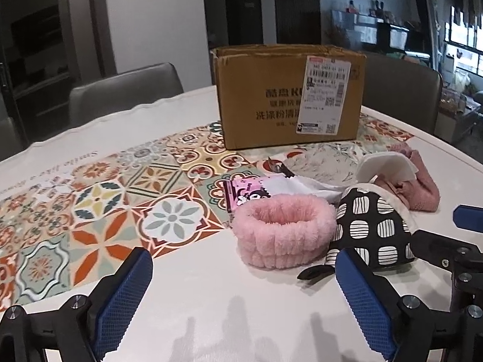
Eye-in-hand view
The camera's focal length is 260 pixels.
Q1. How much is the width of the pink garment at column 282, row 231? Roughly is fine. Tell me briefly.
A1. Close to 8 centimeters.

Q2. Tell me how far into the scene the patterned tile runner sits, measured from the camera. Roughly is fine. Tell me briefly.
A2. 27 centimeters from the camera.

Q3. The patterned tile runner at column 61, row 234 is how far from the pink garment at column 282, row 231? Roughly is fine. Tell me briefly.
A3. Estimated: 28 centimeters.

Q4. From the camera's point of view, is the pink garment at column 282, row 231 or the cardboard box farther away? Tell me briefly.
A4. Farther: the cardboard box

